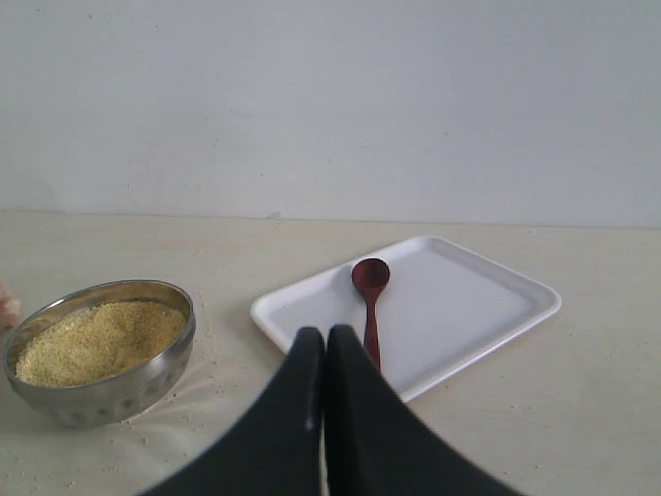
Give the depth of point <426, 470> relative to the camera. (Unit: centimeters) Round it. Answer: About 7 centimeters.
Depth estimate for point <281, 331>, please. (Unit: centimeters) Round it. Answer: Point <281, 331> sits about 48 centimeters away.
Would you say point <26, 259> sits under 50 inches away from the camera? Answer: yes
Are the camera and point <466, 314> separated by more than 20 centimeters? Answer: yes
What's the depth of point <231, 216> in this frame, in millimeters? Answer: Estimated at 746 millimeters.
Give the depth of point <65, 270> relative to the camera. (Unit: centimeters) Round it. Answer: 63 centimeters from the camera.
